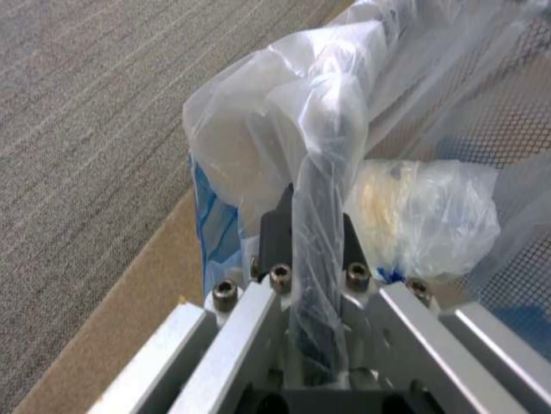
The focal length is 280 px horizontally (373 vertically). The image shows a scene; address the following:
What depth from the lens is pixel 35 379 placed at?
0.36 meters

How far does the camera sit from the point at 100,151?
505 millimetres

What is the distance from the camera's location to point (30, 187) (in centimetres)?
45.2

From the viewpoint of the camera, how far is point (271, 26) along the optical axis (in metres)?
0.77

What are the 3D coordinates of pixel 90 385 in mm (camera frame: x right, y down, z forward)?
(-244, 174, 365)

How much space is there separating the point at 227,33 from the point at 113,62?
0.896 feet

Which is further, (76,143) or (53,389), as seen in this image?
(76,143)

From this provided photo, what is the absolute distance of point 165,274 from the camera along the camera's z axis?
447 millimetres

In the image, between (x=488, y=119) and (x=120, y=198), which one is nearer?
(x=488, y=119)

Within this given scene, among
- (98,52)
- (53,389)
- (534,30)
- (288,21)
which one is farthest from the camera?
(288,21)

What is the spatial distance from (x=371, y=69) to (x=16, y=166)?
22.83 inches

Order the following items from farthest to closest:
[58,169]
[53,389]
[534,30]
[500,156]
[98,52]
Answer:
[98,52]
[58,169]
[53,389]
[500,156]
[534,30]

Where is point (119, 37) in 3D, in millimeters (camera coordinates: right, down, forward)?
(-350, -291, 623)

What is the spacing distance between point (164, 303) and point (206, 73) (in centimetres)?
40.0

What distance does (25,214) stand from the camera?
0.43 metres

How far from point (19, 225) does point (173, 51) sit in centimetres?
39.7

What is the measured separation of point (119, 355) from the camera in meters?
0.39

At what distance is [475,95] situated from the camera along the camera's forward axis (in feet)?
0.59

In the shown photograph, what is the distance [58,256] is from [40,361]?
11.3cm

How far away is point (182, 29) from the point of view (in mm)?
680

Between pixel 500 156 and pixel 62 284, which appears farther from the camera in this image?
pixel 62 284

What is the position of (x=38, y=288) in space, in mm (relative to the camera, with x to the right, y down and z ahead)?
(-344, 86, 400)

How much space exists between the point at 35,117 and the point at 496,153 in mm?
673
